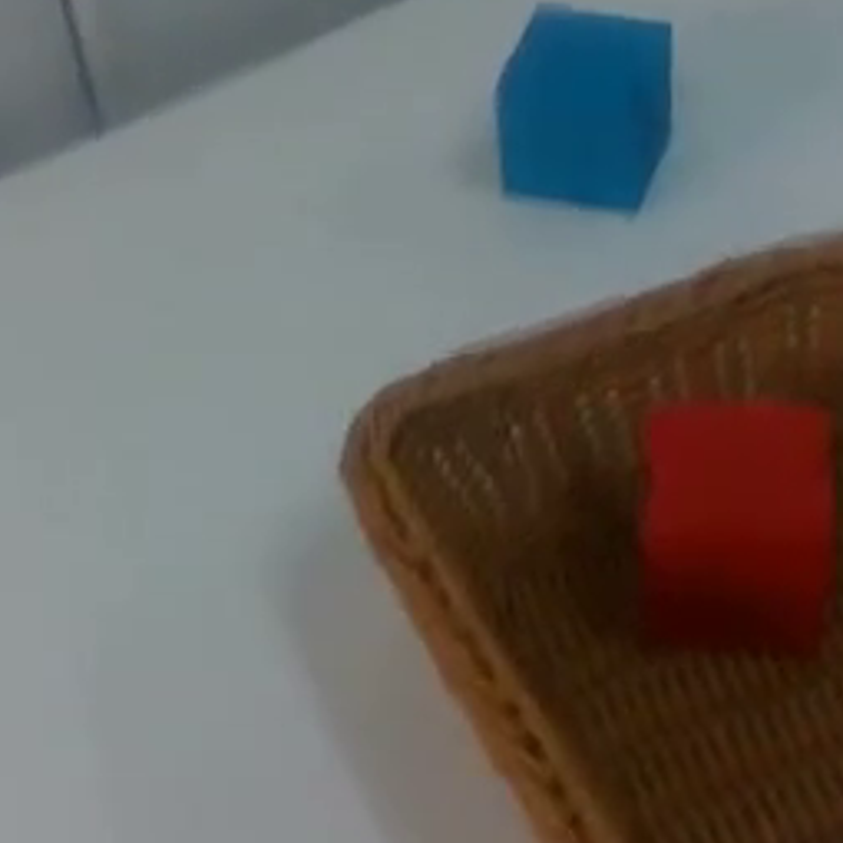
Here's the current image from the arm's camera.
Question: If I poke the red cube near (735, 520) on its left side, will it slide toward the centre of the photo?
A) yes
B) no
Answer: B) no

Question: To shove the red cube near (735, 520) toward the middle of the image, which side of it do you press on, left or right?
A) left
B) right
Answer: B) right

